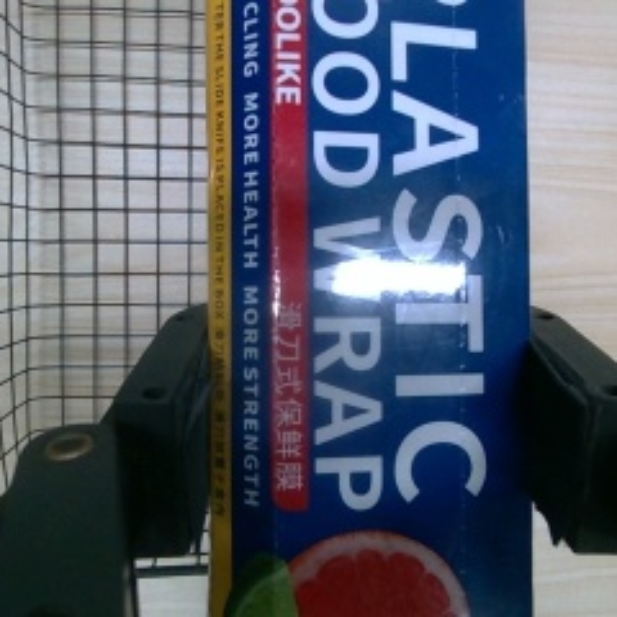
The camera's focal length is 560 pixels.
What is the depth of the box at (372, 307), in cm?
7.5
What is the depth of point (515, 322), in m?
0.075
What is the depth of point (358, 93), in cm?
7.0
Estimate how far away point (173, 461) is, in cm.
6.7
